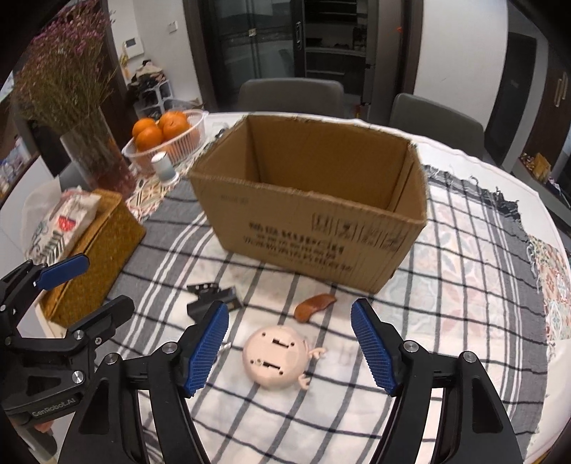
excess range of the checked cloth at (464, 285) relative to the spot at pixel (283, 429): 3.2 inches
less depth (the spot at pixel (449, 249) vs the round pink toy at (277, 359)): The round pink toy at (277, 359)
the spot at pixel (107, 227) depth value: 10.5 inches
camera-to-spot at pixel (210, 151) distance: 8.9 inches
